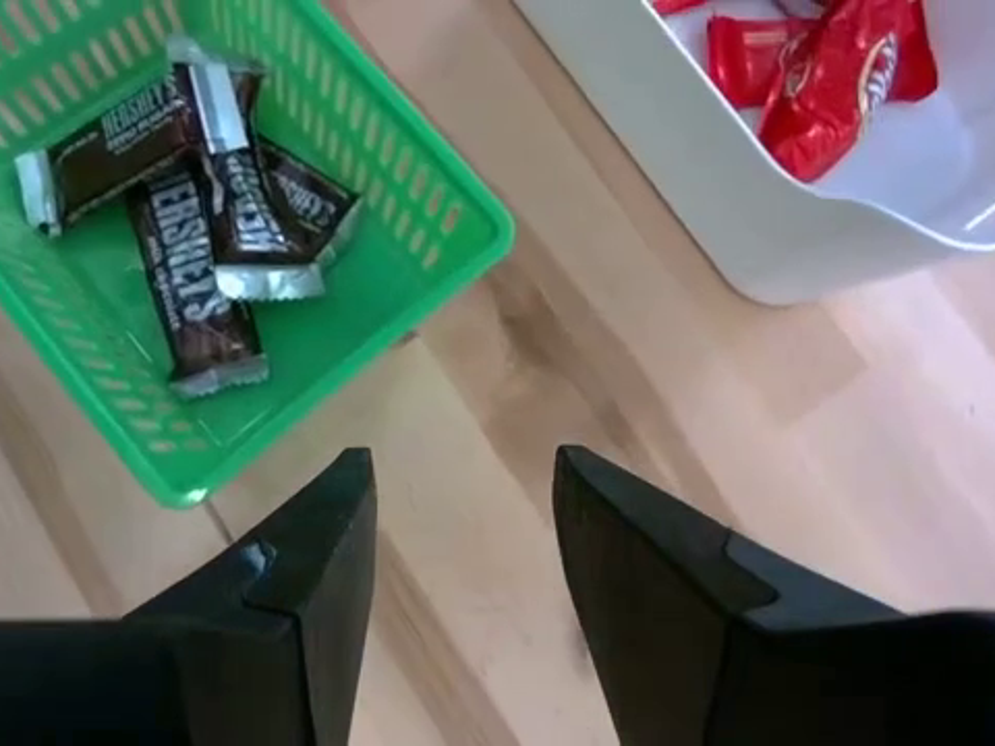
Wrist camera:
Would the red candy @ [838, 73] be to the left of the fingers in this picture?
no
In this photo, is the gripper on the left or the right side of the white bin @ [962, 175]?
left
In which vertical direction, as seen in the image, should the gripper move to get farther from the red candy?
down
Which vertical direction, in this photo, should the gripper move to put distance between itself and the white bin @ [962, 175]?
down
